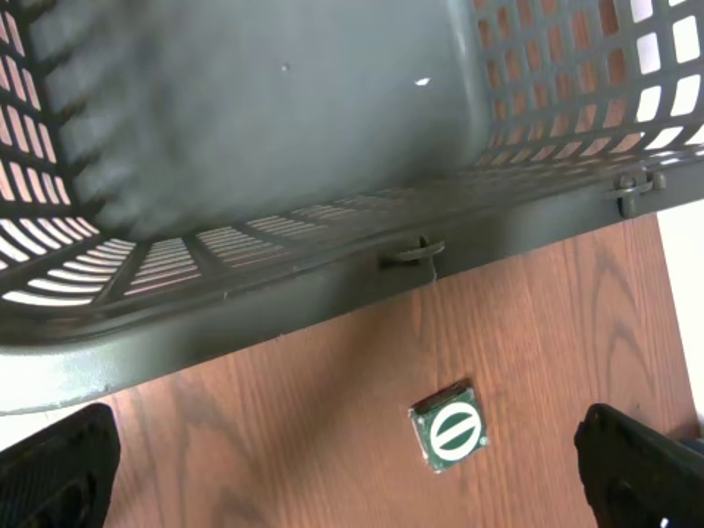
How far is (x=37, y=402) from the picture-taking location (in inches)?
4.92

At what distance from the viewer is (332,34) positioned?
402mm

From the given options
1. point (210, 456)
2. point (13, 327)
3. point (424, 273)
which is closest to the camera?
point (13, 327)

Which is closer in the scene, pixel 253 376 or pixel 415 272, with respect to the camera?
pixel 415 272

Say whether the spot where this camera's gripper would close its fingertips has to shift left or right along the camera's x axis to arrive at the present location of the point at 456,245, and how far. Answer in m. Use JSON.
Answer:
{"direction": "right", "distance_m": 0.039}

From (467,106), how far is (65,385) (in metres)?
0.417

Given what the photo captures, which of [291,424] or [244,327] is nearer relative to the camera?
[244,327]

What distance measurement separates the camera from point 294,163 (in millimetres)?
396

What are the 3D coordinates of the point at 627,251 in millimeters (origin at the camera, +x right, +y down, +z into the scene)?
(332, -15, 579)

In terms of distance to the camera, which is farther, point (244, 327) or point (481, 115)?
point (481, 115)

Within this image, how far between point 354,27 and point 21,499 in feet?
1.368

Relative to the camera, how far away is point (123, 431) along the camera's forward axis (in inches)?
15.07

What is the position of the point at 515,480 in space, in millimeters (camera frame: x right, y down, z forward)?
(181, 240, 527)

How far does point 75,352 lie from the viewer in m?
0.128

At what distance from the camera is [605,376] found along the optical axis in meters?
0.571

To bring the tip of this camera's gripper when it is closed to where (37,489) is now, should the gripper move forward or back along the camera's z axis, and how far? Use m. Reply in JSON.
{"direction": "back", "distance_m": 0.019}

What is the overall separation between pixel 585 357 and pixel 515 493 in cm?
17.5

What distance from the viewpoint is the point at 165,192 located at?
36.3 centimetres

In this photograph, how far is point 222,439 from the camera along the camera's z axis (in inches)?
16.18

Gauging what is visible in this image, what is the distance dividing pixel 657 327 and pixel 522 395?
0.723 feet

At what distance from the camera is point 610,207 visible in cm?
19.2

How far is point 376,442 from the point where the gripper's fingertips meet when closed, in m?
0.395

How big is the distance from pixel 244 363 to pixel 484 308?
0.253m

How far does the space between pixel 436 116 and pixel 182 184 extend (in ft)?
0.768

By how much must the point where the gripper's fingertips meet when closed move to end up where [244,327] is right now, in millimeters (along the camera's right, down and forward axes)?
(-30, -15, 48)

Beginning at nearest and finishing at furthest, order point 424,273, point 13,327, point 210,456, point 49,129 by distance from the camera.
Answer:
point 13,327 < point 424,273 < point 49,129 < point 210,456

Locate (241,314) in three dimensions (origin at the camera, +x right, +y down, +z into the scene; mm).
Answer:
(-33, 15, 143)
